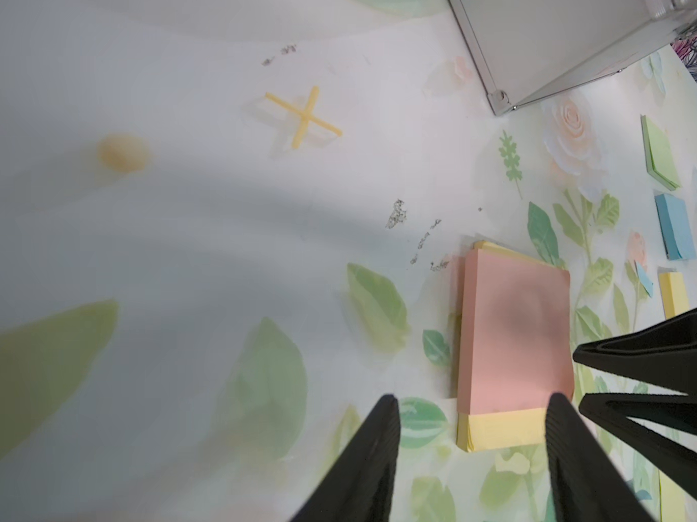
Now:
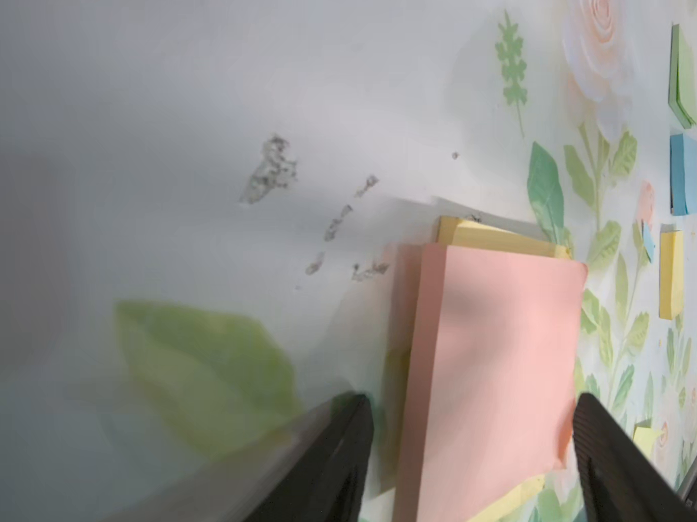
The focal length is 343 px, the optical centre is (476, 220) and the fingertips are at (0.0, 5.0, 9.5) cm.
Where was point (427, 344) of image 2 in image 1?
[470, 305]
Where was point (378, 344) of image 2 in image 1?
[444, 307]
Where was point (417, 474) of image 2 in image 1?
[469, 382]
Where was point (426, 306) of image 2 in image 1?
[468, 285]
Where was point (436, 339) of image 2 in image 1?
[475, 301]
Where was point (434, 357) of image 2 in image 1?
[474, 312]
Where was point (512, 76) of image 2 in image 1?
[511, 164]
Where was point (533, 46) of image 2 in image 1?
[524, 146]
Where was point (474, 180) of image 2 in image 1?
[492, 223]
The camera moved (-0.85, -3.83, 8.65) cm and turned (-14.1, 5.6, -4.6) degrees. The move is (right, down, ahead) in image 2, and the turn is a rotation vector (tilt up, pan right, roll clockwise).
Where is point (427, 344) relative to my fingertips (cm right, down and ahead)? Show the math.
Match in image 1: (470, 305)
Lens distortion: small
With the camera's turn undone = (470, 305) rotated by (14.1, -5.6, 4.6) degrees = (434, 217)
Shift in y = 217 - 344 = -127 px
Pixels from centre = 217 - 220 = -3 px
Depth = (focal length · move down - pixels from centre · move ahead) / shift = (343 · (-3.83) - (-3) · 8.65) / (-127) = (-1313.69 - (-25.95)) / (-127) = -1287.74 / (-127) = 10.1 cm
Right of the camera ≈ -1.5 cm
Down from the camera ≈ 3.4 cm
From the fingertips = (right, down, depth) - fingertips = (-1.5, 3.4, 10.1) - (0.0, 5.0, 9.5) = (-1.5, -1.6, 0.6) cm
Between the fingers? maybe
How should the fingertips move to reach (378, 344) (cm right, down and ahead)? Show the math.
Match in image 1: (444, 307)
Lens distortion: small
With the camera's turn undone = (444, 307) rotated by (14.1, -5.6, 4.6) degrees = (408, 217)
Shift in y = 217 - 344 = -127 px
Pixels from centre = 217 - 220 = -3 px
Depth = (focal length · move down - pixels from centre · move ahead) / shift = (343 · (-3.83) - (-3) · 8.65) / (-127) = (-1313.69 - (-25.95)) / (-127) = -1287.74 / (-127) = 10.1 cm
Right of the camera ≈ -2.9 cm
Down from the camera ≈ 3.4 cm
From the fingertips = (right, down, depth) - fingertips = (-2.9, 3.4, 10.1) - (0.0, 5.0, 9.5) = (-2.9, -1.6, 0.6) cm
Between the fingers? maybe
